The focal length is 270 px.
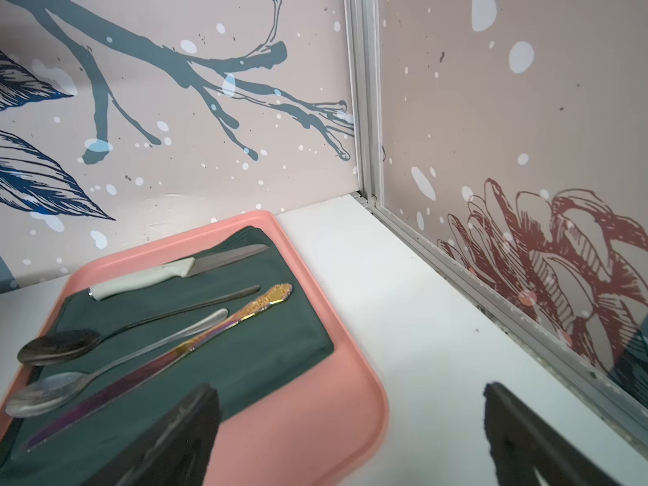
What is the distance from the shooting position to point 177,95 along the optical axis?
44.1 cm

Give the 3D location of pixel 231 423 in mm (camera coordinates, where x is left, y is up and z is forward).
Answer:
(68, -125, 211)

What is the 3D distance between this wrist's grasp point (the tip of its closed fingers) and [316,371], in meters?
0.14

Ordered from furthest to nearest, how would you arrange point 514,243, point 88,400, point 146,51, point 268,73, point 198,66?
point 268,73 → point 198,66 → point 146,51 → point 514,243 → point 88,400

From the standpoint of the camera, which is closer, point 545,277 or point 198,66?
point 545,277

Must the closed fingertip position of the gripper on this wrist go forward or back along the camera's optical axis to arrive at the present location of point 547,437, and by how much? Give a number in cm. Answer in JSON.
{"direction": "back", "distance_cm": 3.1}

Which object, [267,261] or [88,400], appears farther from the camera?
[267,261]

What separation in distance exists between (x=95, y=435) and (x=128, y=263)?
0.26 meters

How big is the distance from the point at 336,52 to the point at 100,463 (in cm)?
56.9

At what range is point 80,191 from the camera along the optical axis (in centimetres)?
44.1

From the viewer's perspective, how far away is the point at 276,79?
47.6cm

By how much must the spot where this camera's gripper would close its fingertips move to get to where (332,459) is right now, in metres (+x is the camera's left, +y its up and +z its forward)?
(0.003, -0.082, 0.084)

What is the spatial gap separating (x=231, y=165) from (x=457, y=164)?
0.38 meters

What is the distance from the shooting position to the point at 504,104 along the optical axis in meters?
0.27

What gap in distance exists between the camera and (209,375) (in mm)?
238

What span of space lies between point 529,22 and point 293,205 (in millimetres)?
427

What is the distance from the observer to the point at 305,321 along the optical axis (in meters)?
0.26

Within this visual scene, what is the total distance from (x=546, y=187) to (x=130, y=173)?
1.862ft

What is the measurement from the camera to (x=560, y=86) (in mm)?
222

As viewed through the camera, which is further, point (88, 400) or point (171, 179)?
point (171, 179)

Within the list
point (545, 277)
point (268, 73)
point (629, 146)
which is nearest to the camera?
point (629, 146)

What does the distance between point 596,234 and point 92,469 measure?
0.42 meters

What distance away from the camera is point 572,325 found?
0.27 metres

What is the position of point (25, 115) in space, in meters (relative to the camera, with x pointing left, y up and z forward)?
(0.386, 0.155, 0.388)

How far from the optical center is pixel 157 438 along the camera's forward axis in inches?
2.89

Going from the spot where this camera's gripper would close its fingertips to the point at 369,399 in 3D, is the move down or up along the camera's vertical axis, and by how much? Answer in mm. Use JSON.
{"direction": "down", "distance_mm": 60}

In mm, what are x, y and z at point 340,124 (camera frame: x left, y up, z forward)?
(-35, 221, 544)
